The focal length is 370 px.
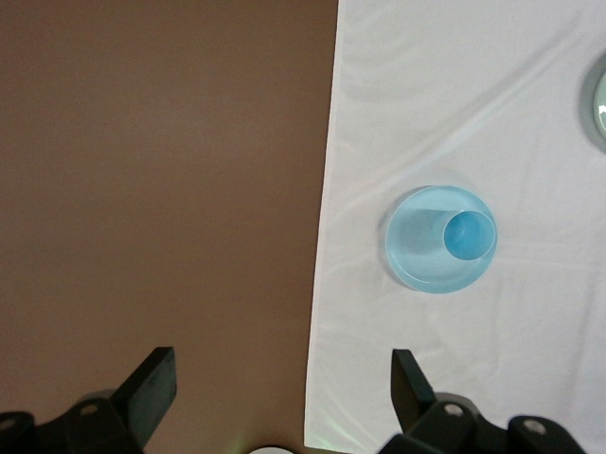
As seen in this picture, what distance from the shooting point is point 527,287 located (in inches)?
24.94

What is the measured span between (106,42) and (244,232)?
0.381 metres

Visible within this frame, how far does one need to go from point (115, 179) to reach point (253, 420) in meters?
0.510

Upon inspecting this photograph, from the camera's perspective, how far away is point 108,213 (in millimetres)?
637

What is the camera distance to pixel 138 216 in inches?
25.06

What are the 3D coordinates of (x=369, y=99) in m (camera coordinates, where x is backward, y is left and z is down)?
(-0.591, -0.103, -0.212)

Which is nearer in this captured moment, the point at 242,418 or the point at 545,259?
the point at 545,259

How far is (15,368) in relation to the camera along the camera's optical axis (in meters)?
0.695

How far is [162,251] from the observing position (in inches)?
25.41

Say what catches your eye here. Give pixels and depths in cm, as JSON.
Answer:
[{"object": "blue plate", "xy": [412, 256], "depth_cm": 62.6}, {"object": "cup", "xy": [471, 235], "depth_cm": 58.1}]

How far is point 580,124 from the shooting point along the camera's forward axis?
0.586 meters

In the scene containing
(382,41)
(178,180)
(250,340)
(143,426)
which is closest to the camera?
(143,426)

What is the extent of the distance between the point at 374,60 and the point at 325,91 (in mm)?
91

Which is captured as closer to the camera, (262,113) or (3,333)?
(262,113)

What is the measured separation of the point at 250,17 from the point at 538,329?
720 millimetres

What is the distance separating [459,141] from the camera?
59.7 centimetres

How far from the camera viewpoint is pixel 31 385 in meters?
0.700

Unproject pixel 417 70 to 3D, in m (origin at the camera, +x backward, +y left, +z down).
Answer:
(-0.581, -0.177, -0.256)
